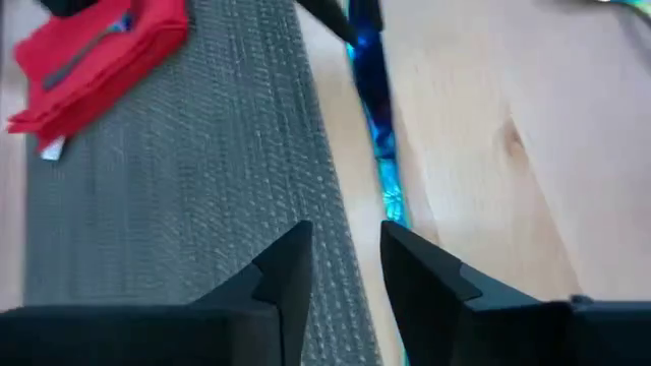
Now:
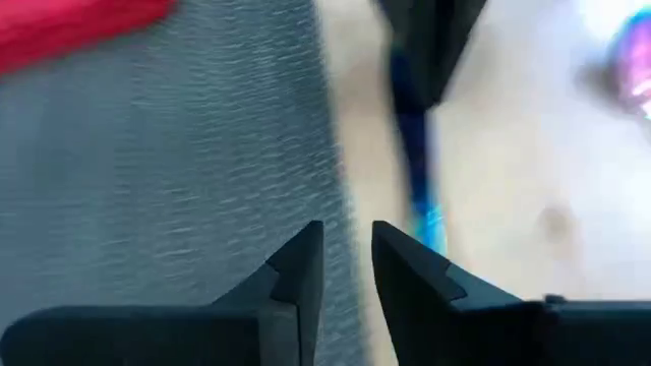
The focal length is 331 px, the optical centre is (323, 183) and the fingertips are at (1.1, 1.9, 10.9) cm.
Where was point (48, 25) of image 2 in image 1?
[101, 80]
